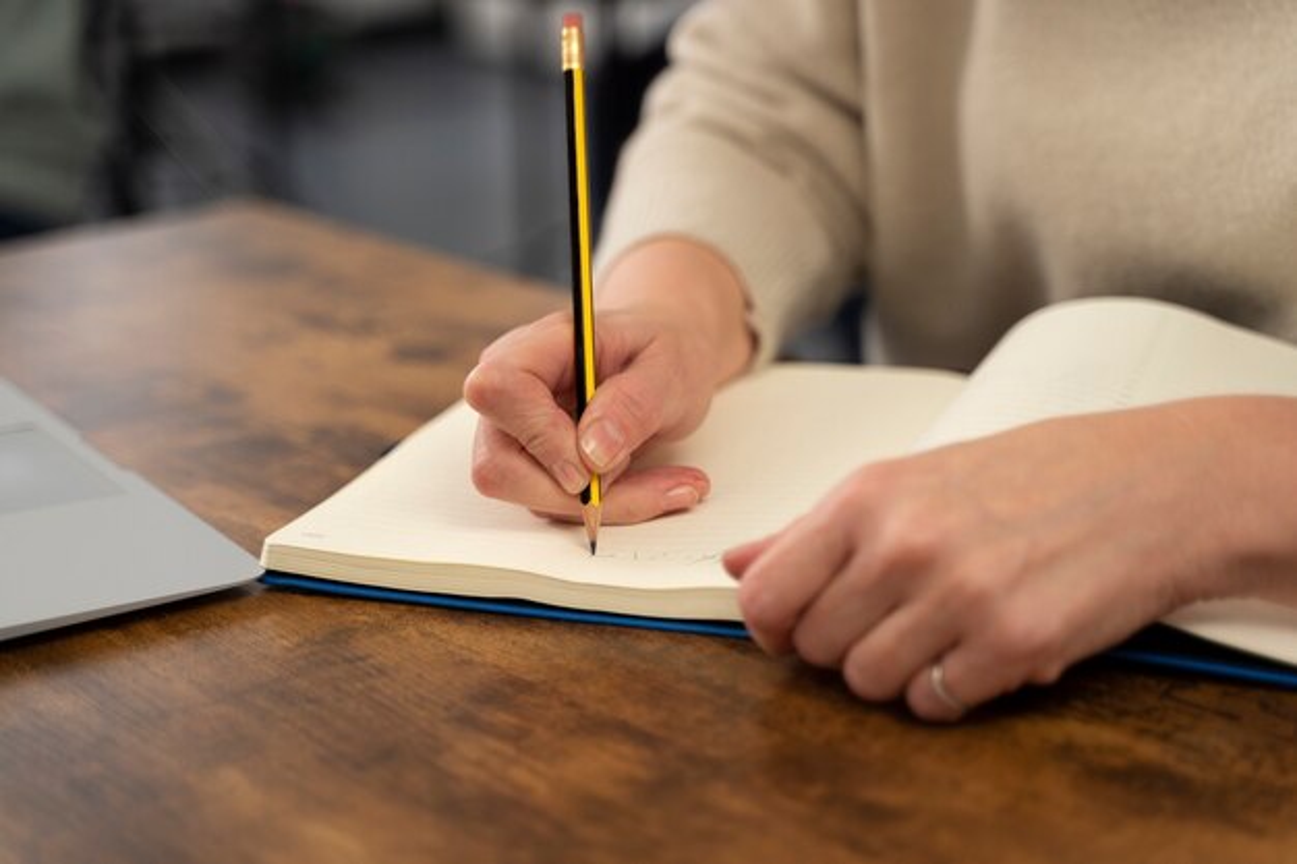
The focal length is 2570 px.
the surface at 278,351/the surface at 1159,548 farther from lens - the surface at 278,351
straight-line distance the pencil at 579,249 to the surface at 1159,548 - 0.215 m
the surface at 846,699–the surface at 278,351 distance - 0.415 m
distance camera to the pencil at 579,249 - 0.840 m
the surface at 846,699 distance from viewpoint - 0.762 m
